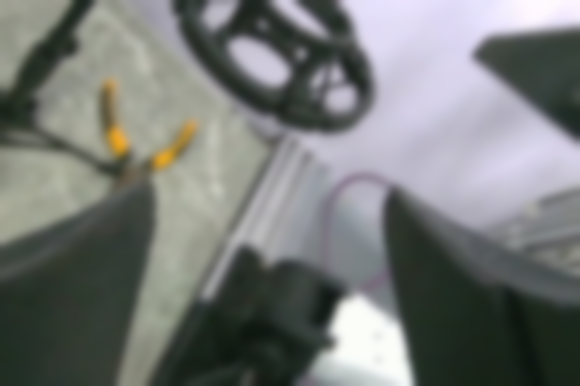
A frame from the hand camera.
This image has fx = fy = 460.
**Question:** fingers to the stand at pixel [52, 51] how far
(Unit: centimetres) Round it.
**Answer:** 20 cm.

